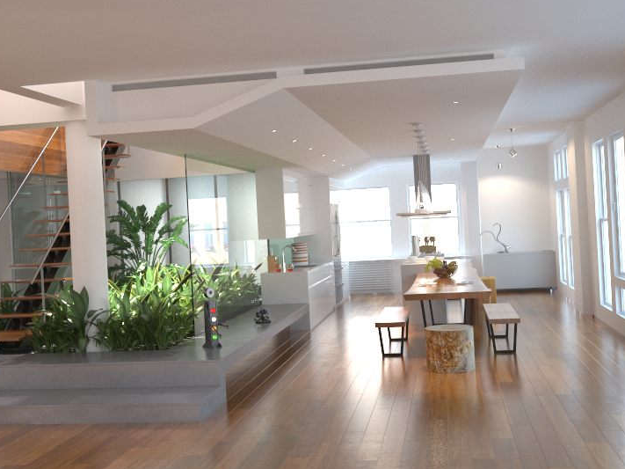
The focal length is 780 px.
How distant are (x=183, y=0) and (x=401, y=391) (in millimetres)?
3917

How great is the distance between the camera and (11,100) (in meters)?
7.55

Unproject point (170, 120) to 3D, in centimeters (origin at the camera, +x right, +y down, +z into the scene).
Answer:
(-111, -89, 611)

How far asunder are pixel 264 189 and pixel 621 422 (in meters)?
6.56

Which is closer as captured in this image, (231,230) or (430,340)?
(430,340)

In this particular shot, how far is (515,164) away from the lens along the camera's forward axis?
14.8 m

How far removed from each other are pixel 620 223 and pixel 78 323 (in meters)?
6.18

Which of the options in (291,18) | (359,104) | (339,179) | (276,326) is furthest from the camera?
(339,179)

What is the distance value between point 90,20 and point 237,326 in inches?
192

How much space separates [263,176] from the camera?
431 inches

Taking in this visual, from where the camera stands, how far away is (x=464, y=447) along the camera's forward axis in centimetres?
499

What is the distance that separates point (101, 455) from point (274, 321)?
12.7ft

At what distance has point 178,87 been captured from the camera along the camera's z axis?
6231mm

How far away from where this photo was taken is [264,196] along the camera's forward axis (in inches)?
431

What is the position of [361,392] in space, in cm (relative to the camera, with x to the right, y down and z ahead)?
(42, 136, 673)

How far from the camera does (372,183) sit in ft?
51.8

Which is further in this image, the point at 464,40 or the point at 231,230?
the point at 231,230

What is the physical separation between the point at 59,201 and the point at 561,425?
7.38 m

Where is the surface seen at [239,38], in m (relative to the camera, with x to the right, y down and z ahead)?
(-0.47, -1.28, 5.06)

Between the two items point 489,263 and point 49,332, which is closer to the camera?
point 49,332

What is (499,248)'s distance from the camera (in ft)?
48.8

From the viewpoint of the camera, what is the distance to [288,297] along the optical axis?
10.9 m

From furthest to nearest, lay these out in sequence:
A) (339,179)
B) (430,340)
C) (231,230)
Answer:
(339,179)
(231,230)
(430,340)
